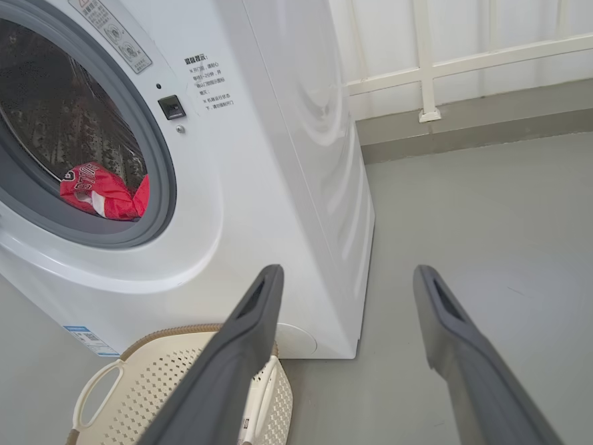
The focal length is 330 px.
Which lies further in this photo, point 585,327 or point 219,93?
point 585,327

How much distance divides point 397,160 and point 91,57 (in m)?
0.896

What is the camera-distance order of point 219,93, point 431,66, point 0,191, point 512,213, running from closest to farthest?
point 219,93 < point 0,191 < point 512,213 < point 431,66

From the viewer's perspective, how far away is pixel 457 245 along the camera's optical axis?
670 millimetres

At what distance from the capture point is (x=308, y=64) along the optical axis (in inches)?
17.28

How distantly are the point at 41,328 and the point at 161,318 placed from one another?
2.095 ft

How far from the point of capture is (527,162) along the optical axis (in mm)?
819

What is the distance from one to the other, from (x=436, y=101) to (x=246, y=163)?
1.025 m

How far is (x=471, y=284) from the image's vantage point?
57.9cm

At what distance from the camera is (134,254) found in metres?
0.512

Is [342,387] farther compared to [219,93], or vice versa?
[342,387]

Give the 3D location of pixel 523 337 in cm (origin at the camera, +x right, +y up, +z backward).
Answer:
(35.3, -18.1, -46.8)

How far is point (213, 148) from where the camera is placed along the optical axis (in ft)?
1.107

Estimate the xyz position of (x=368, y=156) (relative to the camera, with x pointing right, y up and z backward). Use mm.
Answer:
(241, 218, -1067)

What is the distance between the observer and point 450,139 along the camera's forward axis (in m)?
0.972

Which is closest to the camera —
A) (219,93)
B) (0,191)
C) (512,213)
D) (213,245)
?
(219,93)

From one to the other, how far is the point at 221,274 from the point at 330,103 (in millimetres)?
313

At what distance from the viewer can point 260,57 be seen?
31.6 cm

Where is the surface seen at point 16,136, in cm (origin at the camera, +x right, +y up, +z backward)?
(-41.3, 12.7, -52.2)

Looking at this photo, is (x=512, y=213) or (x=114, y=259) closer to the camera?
(x=114, y=259)

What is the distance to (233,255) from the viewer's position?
428 millimetres

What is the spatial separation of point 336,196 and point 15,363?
93.9cm

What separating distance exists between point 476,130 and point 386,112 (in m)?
0.332
